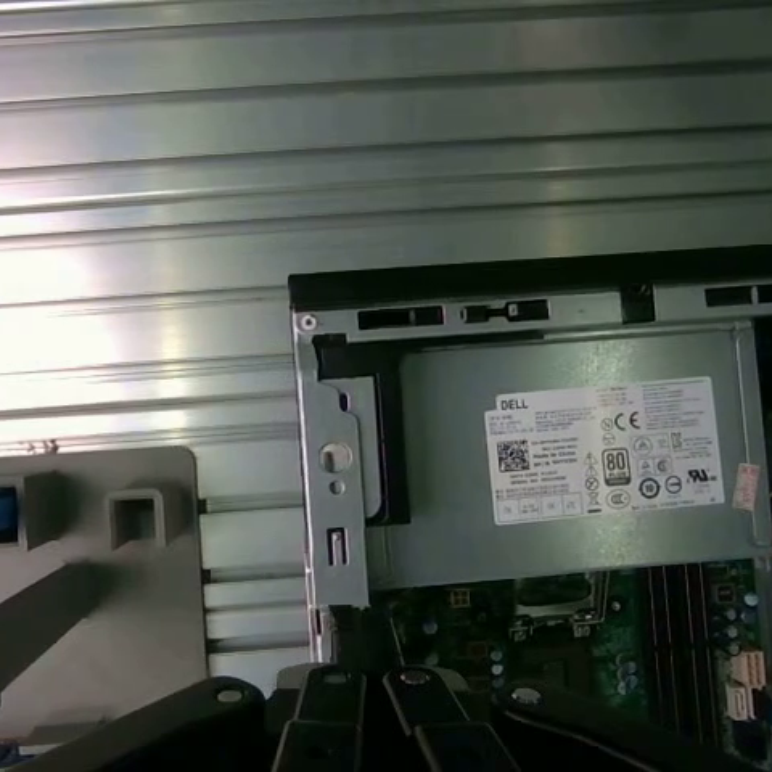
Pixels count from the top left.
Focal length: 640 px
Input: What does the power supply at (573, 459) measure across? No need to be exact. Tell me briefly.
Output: Maybe 78 millimetres.
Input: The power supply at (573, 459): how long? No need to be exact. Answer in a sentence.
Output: I'd say 120 millimetres.
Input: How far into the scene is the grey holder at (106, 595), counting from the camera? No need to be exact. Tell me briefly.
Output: Somewhere near 355 millimetres.
